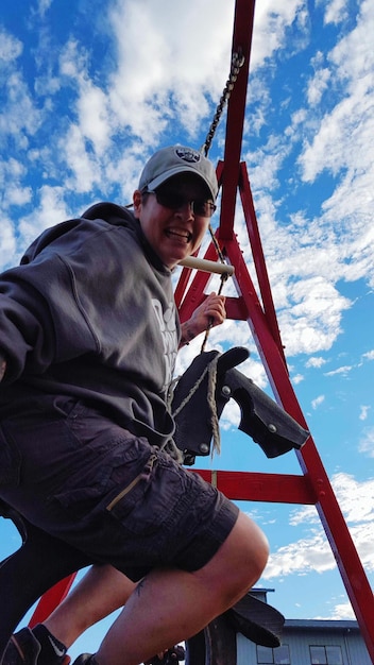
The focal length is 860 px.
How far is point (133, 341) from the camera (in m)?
1.79
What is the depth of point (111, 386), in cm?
175.1
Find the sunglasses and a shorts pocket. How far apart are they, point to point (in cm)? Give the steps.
Sunglasses: at (182, 201), depth: about 198.5 cm
Shorts pocket: at (150, 498), depth: about 158.4 cm
Offset across the image: about 61.0 cm
Depth offset = 198.5 - 158.4 = 40.1 cm
Distance = sqrt(offset across the image^2 + depth offset^2) = sqrt(61.0^2 + 40.1^2) = 73.0 cm
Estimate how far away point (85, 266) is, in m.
1.74
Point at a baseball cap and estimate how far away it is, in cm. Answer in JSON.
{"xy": [176, 166], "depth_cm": 198.2}
